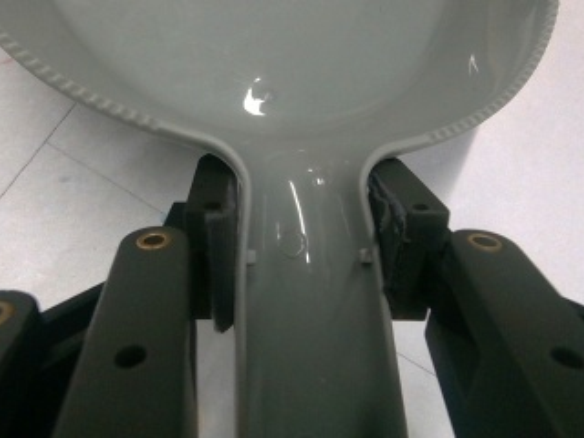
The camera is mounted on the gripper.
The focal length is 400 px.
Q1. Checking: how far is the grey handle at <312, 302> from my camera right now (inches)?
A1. About 3.4 inches

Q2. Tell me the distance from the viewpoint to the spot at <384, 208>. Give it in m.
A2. About 0.085 meters

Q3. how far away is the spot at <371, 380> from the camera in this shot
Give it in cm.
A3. About 8.0 centimeters

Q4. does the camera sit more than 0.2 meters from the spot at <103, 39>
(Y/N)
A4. N

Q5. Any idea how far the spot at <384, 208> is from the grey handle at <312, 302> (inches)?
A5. About 1.0 inches

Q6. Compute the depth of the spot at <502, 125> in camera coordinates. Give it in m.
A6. About 0.153 meters

